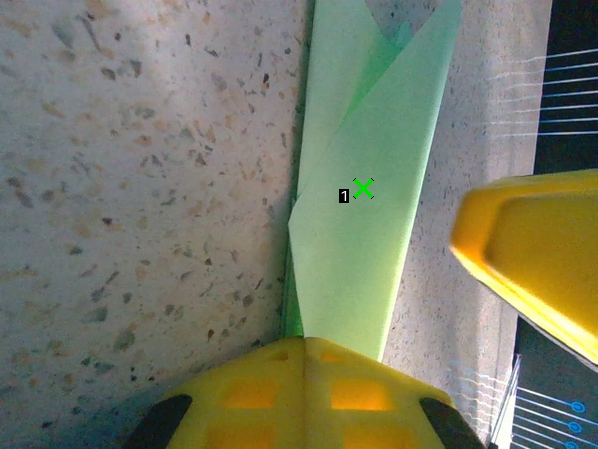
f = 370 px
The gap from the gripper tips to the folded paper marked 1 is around five centimetres.
